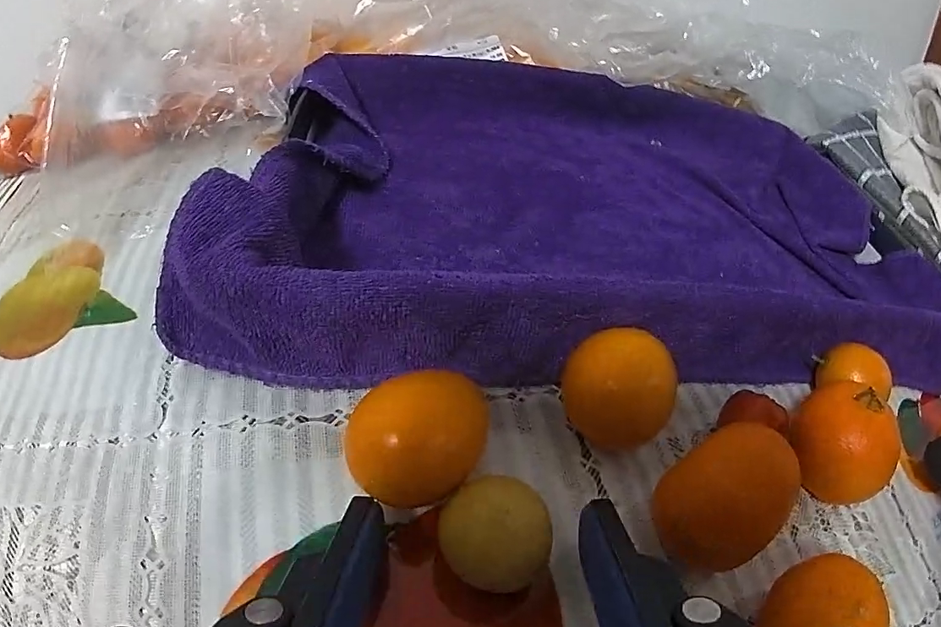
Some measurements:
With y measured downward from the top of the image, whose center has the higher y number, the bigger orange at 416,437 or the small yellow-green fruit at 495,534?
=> The small yellow-green fruit
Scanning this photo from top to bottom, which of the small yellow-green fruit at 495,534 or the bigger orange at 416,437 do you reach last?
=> The small yellow-green fruit
